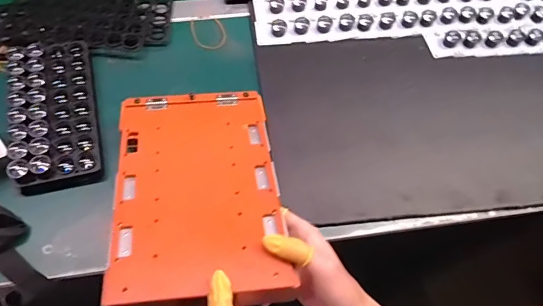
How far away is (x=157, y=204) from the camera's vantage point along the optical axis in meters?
0.384

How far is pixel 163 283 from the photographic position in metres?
0.337

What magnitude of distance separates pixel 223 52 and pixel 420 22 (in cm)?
29.3

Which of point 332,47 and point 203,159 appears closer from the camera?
point 203,159

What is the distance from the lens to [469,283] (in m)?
0.776

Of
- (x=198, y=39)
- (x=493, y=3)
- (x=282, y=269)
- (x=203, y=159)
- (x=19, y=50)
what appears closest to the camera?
(x=282, y=269)

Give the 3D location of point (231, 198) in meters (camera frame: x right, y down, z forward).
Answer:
(-0.041, 0.046, 0.396)

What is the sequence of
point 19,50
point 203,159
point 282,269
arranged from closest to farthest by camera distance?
point 282,269, point 203,159, point 19,50

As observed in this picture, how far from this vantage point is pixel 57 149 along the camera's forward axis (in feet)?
1.470

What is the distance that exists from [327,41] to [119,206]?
1.247 feet

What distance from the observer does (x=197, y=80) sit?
1.826 ft

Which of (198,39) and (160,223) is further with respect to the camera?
(198,39)

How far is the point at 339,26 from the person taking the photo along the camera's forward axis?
592 millimetres

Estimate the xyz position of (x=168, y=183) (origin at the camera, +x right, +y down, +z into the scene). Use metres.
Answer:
(-0.106, 0.031, 0.401)

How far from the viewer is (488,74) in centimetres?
58.9

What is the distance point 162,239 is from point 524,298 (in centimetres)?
71.9

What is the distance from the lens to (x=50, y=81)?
0.487m

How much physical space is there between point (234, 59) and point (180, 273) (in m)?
0.329

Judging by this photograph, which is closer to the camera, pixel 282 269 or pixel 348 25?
pixel 282 269

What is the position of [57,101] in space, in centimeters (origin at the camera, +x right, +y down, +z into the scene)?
(-26.7, -6.4, 47.9)

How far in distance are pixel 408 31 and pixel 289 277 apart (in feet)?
1.408

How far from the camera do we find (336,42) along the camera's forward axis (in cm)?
59.4

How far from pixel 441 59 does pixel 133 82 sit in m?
0.435
